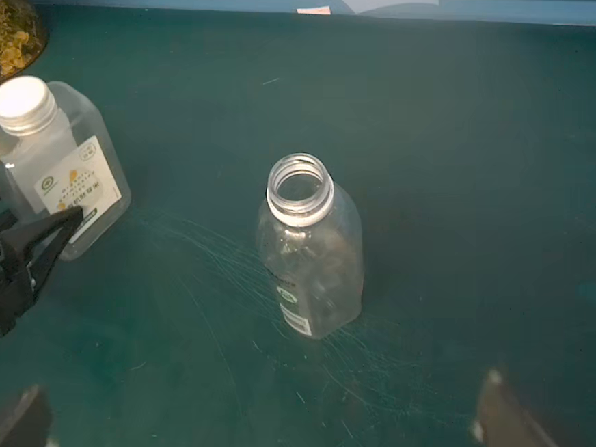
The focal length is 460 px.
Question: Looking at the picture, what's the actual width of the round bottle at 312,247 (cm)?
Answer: 7.1 cm, roughly.

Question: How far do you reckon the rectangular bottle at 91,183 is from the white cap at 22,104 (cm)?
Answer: About 8.9 cm, straight-line.

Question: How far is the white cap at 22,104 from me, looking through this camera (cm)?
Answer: Maybe 33.9 cm.

